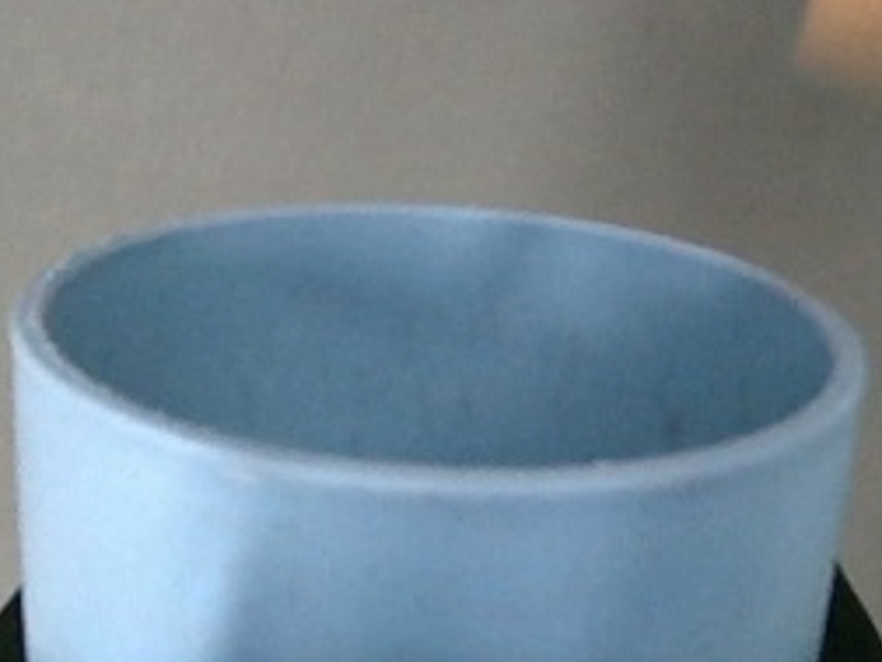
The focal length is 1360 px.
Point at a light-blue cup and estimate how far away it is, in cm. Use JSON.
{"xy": [432, 513], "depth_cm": 9.4}
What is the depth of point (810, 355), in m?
0.13
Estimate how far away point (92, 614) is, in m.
0.11
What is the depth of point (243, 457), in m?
0.10
